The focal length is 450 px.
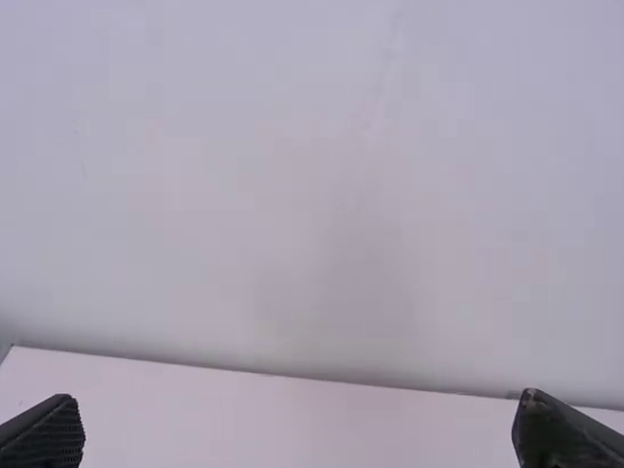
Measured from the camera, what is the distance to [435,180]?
0.346m

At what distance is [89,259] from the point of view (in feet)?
1.265

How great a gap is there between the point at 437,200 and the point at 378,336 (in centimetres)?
16.0

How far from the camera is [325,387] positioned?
456 mm

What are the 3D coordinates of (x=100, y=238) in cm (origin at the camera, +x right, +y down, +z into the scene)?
(-18.0, 0.4, 37.3)

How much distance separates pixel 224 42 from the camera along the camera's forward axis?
0.287 m

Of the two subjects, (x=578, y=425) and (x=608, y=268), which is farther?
(x=608, y=268)

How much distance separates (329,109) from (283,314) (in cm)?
20.2

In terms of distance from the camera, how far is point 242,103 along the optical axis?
1.014ft

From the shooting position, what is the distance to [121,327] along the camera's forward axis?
43.4 cm

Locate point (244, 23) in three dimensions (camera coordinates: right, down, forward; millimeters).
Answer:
(-42, -130, 281)

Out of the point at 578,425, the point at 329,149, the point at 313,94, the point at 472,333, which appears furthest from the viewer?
the point at 472,333

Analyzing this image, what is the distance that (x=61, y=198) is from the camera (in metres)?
0.350

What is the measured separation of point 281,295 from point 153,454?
174mm

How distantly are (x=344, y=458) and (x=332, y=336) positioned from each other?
0.365 feet

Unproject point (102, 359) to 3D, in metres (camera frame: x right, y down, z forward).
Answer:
(-0.207, 0.125, 0.429)

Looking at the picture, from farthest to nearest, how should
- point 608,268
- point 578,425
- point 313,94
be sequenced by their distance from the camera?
1. point 608,268
2. point 313,94
3. point 578,425

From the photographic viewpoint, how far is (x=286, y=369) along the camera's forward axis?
0.472 metres

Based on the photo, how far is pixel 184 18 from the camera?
278 mm

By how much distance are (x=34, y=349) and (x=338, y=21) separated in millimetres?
405

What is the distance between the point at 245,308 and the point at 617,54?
34.1 centimetres

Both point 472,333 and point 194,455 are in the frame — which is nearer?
point 194,455

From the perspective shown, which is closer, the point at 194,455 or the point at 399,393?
the point at 194,455
